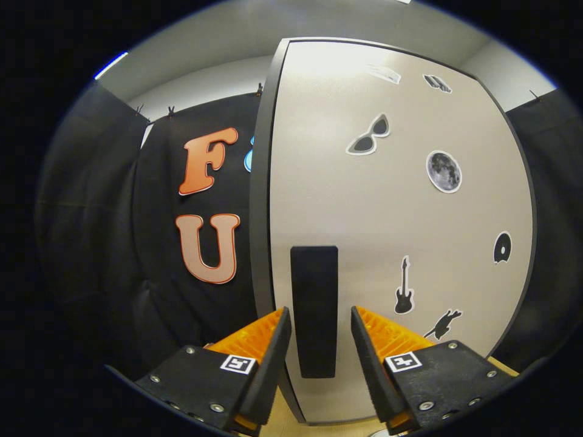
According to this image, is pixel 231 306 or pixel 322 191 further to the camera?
pixel 231 306

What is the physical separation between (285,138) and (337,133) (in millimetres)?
45

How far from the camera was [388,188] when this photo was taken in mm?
146

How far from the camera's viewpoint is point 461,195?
13.4cm

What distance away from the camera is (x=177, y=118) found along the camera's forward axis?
816 mm

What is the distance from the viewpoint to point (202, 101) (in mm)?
839

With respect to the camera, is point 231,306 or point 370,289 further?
point 231,306

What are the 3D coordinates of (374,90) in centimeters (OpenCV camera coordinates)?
(7.7, -15.3, 15.0)

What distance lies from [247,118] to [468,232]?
880mm

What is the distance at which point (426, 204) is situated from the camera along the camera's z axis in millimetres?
140

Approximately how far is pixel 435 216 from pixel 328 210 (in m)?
0.094

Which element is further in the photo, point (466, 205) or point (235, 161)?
point (235, 161)

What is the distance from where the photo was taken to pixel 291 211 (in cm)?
16.2

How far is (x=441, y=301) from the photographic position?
0.132m

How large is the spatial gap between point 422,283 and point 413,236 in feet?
0.166

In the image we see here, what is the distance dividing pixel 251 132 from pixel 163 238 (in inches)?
24.77

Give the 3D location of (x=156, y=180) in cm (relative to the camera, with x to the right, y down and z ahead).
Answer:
(-63.9, -20.6, 76.1)

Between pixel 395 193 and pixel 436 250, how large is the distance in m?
0.070

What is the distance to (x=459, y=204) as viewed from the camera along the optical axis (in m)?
0.134

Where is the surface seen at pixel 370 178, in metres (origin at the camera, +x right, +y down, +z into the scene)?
(0.062, -0.038, 0.149)

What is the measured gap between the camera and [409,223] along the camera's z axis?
142mm
